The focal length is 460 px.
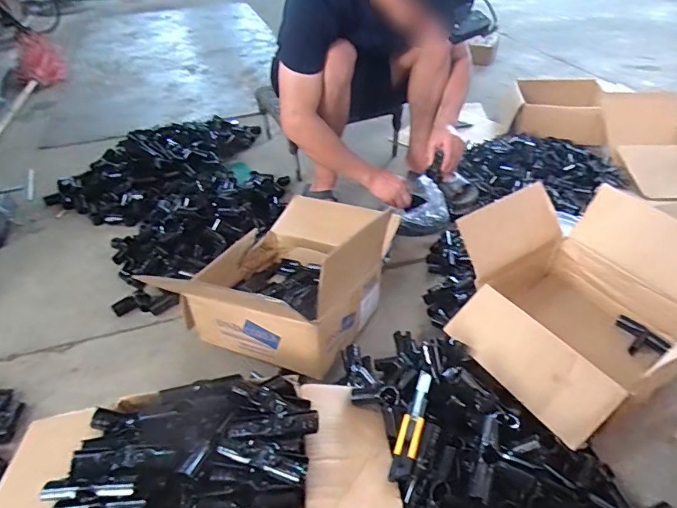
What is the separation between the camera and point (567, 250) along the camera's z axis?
104.5 centimetres

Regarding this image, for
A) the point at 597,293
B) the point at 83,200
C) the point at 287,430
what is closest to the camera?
the point at 287,430

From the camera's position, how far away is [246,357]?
37.94 inches

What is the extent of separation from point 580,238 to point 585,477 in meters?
0.53

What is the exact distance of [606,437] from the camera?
31.42 inches

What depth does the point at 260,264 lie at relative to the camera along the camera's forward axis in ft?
3.86

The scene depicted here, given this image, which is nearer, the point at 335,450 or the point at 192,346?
the point at 335,450

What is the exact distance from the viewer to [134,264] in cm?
118.6

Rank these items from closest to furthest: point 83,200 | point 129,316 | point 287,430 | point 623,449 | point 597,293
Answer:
1. point 287,430
2. point 623,449
3. point 597,293
4. point 129,316
5. point 83,200

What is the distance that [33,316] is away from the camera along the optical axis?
111.3 centimetres

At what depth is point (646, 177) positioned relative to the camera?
146.6 cm

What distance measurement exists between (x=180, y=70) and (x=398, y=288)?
6.632ft

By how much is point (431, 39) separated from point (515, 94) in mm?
658

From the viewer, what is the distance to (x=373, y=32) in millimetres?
1263

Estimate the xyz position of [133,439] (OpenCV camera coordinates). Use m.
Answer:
(-0.302, 0.274, 0.688)

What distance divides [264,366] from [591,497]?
2.085 ft

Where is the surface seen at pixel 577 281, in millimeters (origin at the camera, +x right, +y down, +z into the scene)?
(559, 64, 1044)

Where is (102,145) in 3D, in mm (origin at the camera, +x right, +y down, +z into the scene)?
(-962, -445, 1909)

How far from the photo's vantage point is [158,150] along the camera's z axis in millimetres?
1569

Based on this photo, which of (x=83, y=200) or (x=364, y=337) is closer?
(x=364, y=337)

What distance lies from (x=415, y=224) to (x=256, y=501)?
2.890 feet

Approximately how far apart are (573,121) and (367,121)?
0.80 metres
